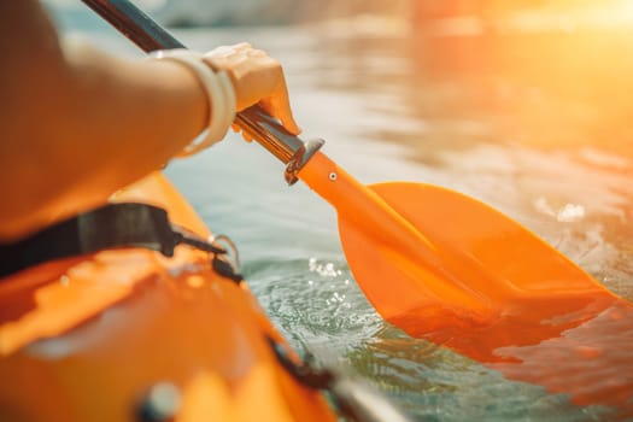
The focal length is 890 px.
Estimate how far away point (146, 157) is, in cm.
54.0
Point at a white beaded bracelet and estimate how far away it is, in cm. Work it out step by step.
Location: (214, 95)
Opposite edges: (189, 50), (221, 139)
Apparent span = sqrt((221 - 189)^2 + (139 - 50)^2) = 95 px
Real span: about 6.3 cm
Distance from the camera = focal length * real span / apparent span = 890 * 6.3 / 95 = 59.0 cm
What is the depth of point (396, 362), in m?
0.828
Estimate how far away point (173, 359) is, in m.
0.543
